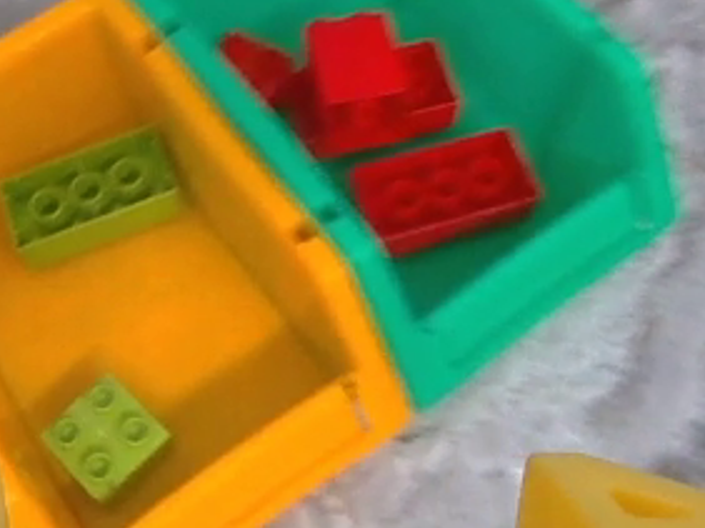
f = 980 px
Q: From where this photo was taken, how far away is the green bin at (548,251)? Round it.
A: 0.34 m
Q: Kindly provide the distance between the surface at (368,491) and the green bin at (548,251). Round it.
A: 0.10 m
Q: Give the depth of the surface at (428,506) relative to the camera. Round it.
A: 0.35 m
